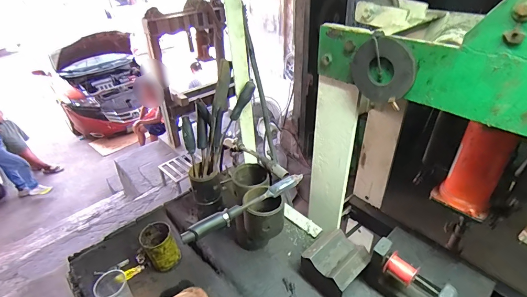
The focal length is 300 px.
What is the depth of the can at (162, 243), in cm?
77.5
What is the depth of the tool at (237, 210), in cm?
62.5
